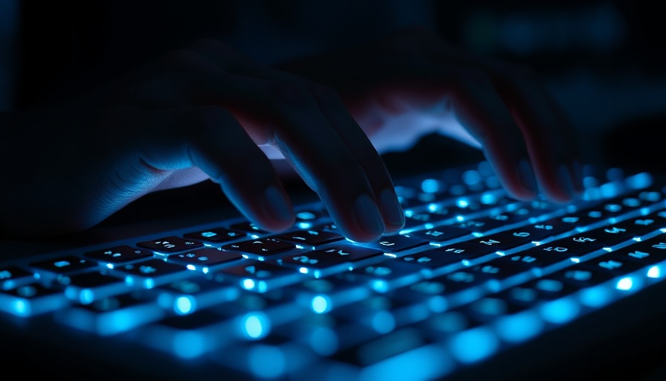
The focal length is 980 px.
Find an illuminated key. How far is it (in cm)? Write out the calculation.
Location: (152, 273)
Opposite edges: (114, 272), (190, 271)
Size in the image = √((190 - 114)² + (272 - 271)²) = 76 px
True size ≈ 1.6 cm
Depth = focal length × true size / size in the image = 980 × 1.6 / 76 = 20.6 cm
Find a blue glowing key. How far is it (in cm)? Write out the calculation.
Location: (112, 314)
Opposite edges: (58, 320), (163, 309)
Size in the image = √((163 - 58)² + (320 - 309)²) = 106 px
True size ≈ 2.0 cm
Depth = focal length × true size / size in the image = 980 × 2.0 / 106 = 18.5 cm
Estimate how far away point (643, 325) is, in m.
0.184
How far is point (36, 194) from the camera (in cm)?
26.1
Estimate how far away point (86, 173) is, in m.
0.253
